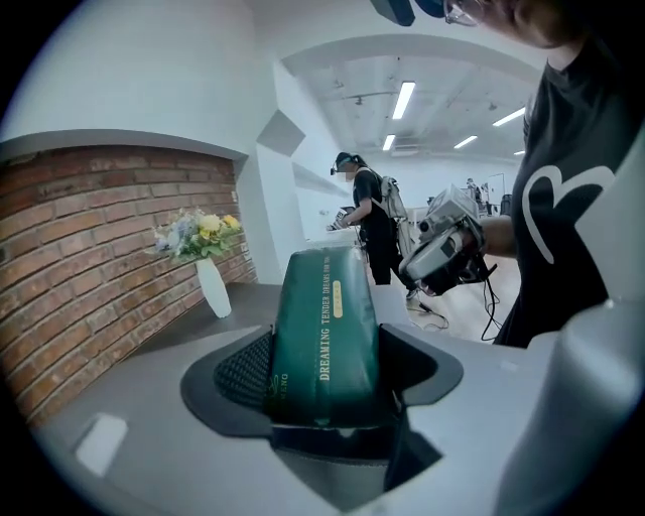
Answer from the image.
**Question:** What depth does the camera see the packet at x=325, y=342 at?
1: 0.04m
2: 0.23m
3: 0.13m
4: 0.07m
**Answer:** 4

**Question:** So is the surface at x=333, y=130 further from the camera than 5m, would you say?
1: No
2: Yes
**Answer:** 1

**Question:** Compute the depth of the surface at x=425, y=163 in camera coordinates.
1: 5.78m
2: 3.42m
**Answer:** 2

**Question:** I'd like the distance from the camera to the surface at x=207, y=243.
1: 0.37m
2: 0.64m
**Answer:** 1

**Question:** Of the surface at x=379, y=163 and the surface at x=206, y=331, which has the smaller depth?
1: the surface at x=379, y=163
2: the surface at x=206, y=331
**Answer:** 2

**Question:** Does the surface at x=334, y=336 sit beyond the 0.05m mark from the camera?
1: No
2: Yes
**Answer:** 2

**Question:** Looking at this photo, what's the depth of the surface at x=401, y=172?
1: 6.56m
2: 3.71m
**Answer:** 2

